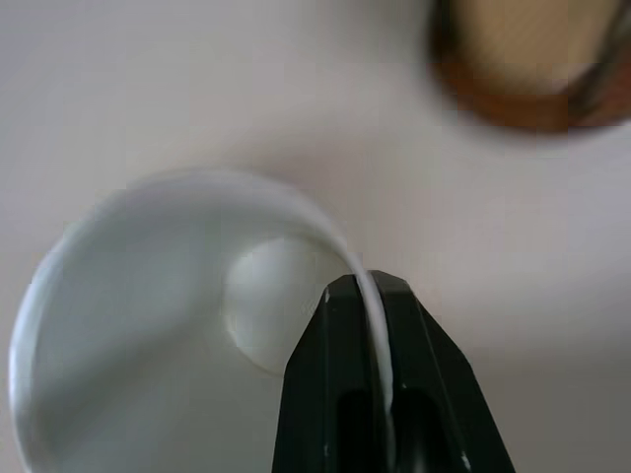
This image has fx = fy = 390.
Q1. Depth reading at the surface at (x=431, y=317)?
a: 7 cm
b: 10 cm
c: 5 cm
A1. a

Q2. Depth reading at the surface at (x=415, y=352)?
a: 2 cm
b: 6 cm
c: 4 cm
A2. b

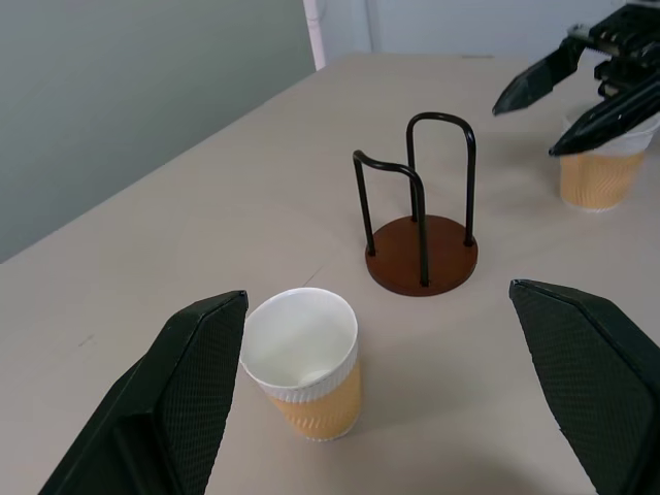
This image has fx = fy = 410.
Q3. Depth reading at the surface at (x=401, y=475)?
a: 25 cm
b: 17 cm
c: 11 cm
A3. a

Q4. Depth reading at the surface at (x=255, y=200)?
a: 86 cm
b: 50 cm
A4. b

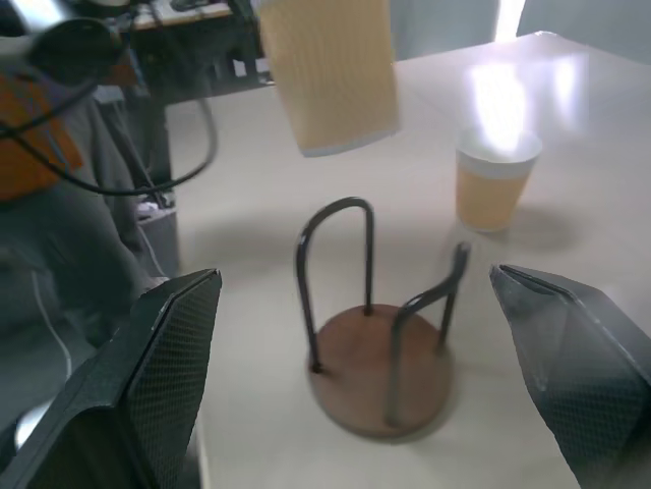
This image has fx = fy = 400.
Q5. Depth reading at the surface at (x=501, y=178)?
a: 23 cm
b: 35 cm
c: 52 cm
A5. b

Q6. Depth reading at the surface at (x=87, y=376)?
a: 2 cm
b: 6 cm
c: 3 cm
A6. b

